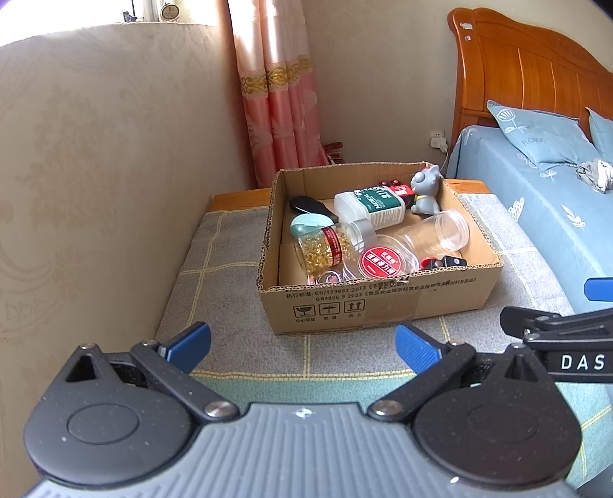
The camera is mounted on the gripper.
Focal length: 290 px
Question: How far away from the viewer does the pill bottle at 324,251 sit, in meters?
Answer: ~0.315 m

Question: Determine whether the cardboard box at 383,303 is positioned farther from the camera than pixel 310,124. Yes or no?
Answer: no

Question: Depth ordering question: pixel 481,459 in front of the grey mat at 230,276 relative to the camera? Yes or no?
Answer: yes

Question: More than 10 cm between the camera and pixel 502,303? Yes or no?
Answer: yes

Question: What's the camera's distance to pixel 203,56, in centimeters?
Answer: ~45.6 cm

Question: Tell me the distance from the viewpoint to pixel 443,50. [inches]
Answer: ~38.6 in

